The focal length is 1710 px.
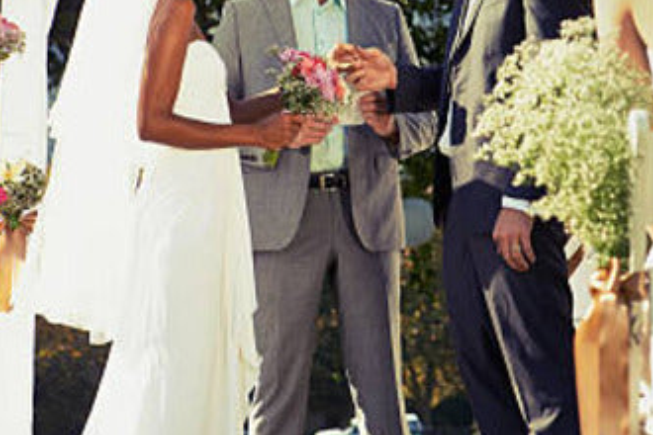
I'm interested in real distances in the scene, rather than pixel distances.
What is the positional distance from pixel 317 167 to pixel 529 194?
1254 millimetres

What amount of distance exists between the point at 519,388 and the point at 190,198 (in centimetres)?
140

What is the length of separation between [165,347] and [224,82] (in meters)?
1.03

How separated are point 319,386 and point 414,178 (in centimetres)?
2485

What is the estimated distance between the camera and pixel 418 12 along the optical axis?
542 inches

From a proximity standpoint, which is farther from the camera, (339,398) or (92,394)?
(339,398)

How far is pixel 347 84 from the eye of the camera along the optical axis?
21.7 feet

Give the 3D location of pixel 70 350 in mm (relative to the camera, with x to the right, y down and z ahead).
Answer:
(-4934, 2570, 33007)

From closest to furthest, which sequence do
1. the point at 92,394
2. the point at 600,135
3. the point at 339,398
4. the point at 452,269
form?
the point at 600,135, the point at 452,269, the point at 92,394, the point at 339,398

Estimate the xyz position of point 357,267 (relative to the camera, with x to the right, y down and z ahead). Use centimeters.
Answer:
(12, 21, 700)

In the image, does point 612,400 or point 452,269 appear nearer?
point 612,400

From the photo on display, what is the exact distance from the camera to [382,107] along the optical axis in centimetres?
680

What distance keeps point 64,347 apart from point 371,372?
25.8 metres

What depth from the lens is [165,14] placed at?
6229 millimetres

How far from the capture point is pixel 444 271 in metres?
6.25

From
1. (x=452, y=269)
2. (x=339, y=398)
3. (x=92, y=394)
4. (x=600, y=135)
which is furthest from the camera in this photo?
(x=339, y=398)

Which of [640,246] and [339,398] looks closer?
[640,246]

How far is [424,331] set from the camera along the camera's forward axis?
34.4 m

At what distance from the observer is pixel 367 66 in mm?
6595

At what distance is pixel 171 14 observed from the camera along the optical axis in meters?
6.23

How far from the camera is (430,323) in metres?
34.4

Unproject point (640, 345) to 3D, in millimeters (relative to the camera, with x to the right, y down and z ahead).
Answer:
(602, 244, 3309)

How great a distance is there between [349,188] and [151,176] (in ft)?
3.11
